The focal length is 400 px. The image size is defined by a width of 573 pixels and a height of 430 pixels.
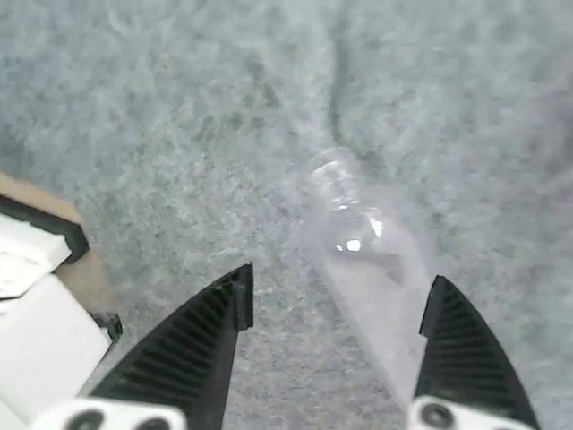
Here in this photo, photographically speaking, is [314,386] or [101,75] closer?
[101,75]

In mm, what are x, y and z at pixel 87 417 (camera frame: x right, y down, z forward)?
(-36, 35, 70)

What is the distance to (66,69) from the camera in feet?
0.49

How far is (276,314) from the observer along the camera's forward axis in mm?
194

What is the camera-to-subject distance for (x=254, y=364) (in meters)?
0.21

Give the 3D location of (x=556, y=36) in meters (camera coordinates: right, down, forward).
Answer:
(0.085, -0.058, 0.130)

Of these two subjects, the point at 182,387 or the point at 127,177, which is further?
the point at 127,177

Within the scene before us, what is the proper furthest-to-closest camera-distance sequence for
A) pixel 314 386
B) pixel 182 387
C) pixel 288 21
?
pixel 314 386, pixel 288 21, pixel 182 387

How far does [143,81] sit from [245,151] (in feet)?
0.15

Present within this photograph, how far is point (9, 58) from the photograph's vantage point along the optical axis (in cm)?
14.9

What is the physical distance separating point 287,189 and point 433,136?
0.192 ft

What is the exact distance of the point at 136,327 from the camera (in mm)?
206

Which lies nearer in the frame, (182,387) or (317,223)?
(182,387)

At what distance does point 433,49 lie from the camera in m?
0.14

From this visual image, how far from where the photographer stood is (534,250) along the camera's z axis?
166 millimetres

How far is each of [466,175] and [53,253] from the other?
0.17m

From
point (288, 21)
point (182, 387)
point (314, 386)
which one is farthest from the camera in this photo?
point (314, 386)

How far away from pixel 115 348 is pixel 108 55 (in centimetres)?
14.6

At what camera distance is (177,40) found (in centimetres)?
14.1

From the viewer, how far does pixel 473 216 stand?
162 millimetres

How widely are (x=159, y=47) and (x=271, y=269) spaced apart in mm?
99

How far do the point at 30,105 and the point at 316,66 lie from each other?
0.11m

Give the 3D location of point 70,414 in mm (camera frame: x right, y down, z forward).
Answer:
(-39, 35, 70)
